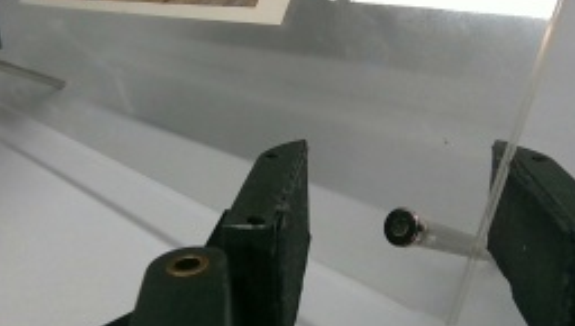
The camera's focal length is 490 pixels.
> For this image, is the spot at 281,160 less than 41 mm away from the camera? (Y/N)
N.
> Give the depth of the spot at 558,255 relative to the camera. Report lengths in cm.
About 7.1 cm.
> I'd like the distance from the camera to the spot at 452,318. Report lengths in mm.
About 139 mm.
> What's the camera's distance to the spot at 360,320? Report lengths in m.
About 0.155 m.
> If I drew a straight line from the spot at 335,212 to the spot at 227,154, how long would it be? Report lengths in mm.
About 69 mm.
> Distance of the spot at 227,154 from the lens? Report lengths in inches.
About 9.1 in.
